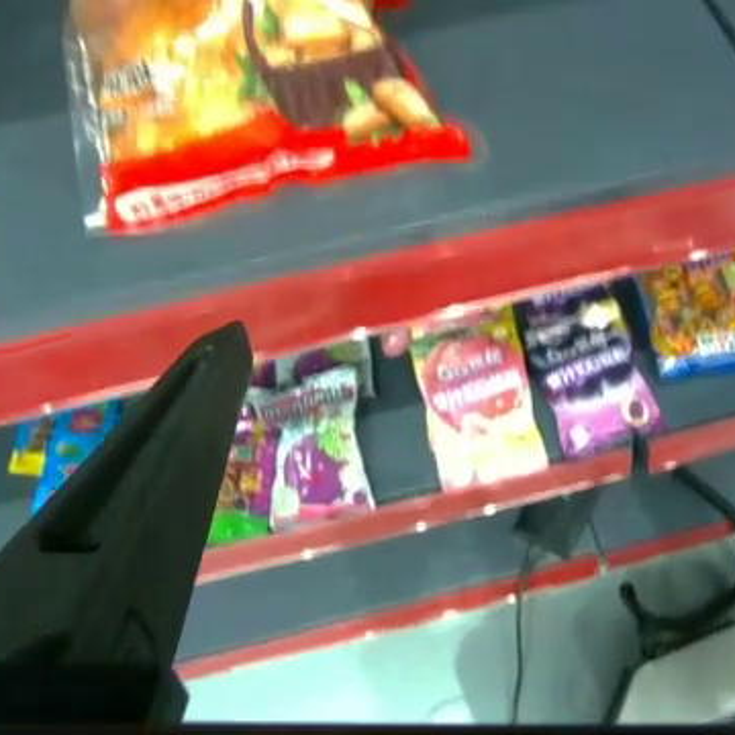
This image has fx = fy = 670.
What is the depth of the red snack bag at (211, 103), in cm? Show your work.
Actual span ~ 15.7 cm
Edge pixels: (78, 119), (414, 79)
Apparent span = sqrt((414 - 78)**2 + (119 - 79)**2) = 338 px
Distance from the camera = focal length * actual span / apparent span = 670 * 15.7 / 338 = 31.1 cm
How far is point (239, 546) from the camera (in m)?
0.664
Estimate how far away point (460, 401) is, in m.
0.689
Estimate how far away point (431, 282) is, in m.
0.320
